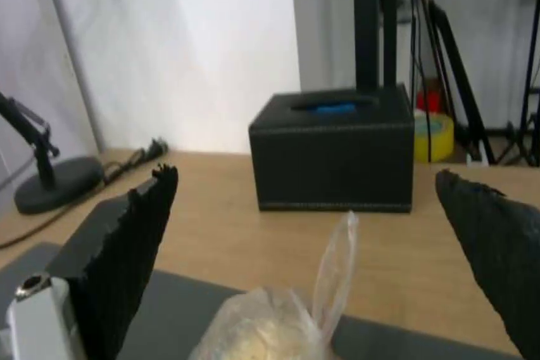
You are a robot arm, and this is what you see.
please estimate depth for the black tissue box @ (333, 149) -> I'd say 378 mm.
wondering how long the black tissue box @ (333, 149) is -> close to 198 mm
